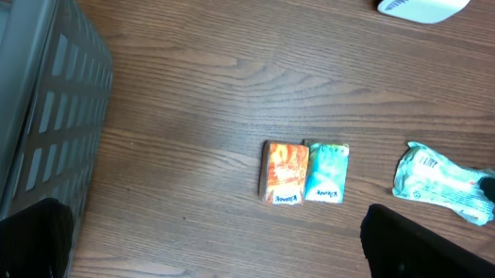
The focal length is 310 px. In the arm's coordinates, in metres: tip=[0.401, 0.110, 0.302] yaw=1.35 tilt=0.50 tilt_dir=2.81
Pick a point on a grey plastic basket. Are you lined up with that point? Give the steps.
Grey plastic basket: at (11, 57)
Where the gripper would land: (198, 144)
Error right in the image: about -0.075 m
Error up in the image: about 0.054 m
Image right, in the arm's axes = (cos(yaw), sin(yaw)) = (cos(1.35), sin(1.35)) = (0.219, 0.976)
Image up, in the arm's axes = (-sin(yaw), cos(yaw)) = (-0.976, 0.219)
Move = error right * image right + error up * image up = -0.075 * (0.219, 0.976) + 0.054 * (-0.976, 0.219) = (-0.069, -0.061) m
Target = tip + move = (0.401, 0.110) + (-0.069, -0.061) = (0.332, 0.049) m
Length of the move = sqrt((-0.069)^2 + (-0.061)^2) = 0.092 m
Lined up (within 0.02 m)? 0.092 >= 0.02, so no
